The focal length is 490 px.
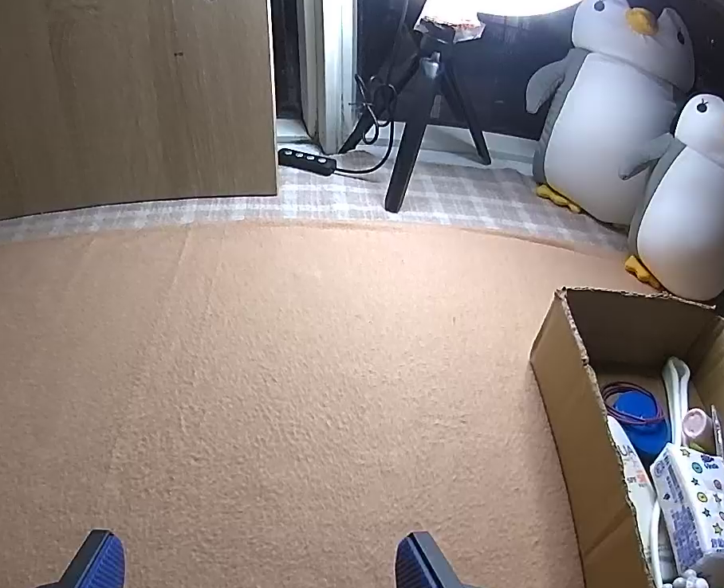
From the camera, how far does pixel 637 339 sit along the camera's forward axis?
1.101 ft

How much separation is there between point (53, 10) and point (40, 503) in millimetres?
448

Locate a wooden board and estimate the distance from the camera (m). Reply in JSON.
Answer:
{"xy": [49, 50], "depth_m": 0.375}

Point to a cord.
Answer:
(635, 409)

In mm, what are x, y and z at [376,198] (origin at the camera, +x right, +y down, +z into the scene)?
(17, -97, 495)

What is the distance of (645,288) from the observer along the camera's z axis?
17.27 inches

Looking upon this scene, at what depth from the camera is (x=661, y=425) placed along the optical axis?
0.935 feet

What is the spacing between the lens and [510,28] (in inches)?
20.18

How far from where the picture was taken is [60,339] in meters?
0.32

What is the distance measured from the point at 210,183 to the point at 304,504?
13.55 inches

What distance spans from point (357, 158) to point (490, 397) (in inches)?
13.40

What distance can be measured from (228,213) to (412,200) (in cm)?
18.4

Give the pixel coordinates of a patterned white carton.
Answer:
(706,512)

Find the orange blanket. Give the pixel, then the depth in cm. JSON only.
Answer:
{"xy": [256, 377], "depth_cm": 30.9}

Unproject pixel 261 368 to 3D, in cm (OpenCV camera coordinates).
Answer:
(-6.6, 4.9, 31.4)

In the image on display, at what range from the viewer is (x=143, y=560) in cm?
20.9

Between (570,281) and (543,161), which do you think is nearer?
(570,281)

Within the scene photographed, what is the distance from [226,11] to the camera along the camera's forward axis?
0.39m

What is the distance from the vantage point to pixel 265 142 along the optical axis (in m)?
0.46

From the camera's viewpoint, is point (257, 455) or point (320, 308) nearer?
point (257, 455)

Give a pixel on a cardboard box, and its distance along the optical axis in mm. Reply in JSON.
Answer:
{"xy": [559, 369], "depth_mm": 295}

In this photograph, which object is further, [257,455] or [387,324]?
[387,324]
